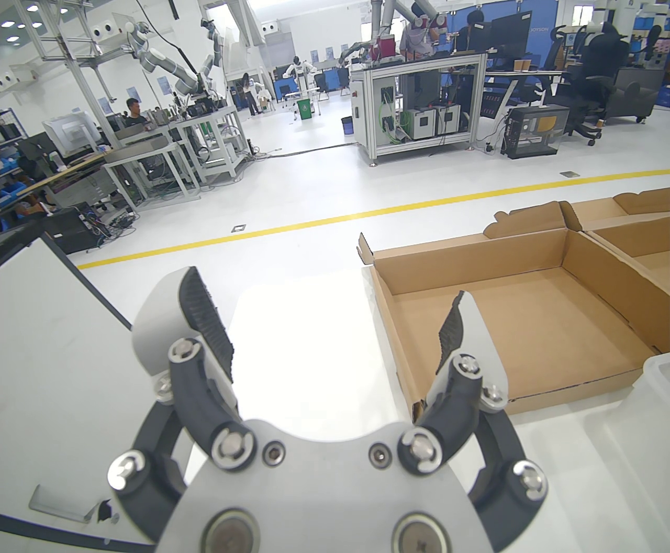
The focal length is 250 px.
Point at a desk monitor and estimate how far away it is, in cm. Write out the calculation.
Pixel: (75, 131)
Edges: (67, 114), (78, 150)
Apparent size = sqrt((78 - 67)^2 + (150 - 114)^2) = 38 px
Actual size ≈ 43.8 cm
Depth = focal length * actual size / apparent size = 250 * 43.8 / 38 = 288.2 cm
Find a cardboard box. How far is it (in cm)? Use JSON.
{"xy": [576, 321], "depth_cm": 31.2}
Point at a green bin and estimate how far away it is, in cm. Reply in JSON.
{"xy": [303, 104], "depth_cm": 550.4}
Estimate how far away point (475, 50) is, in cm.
238.5
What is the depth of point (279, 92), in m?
5.831
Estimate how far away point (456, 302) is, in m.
0.108
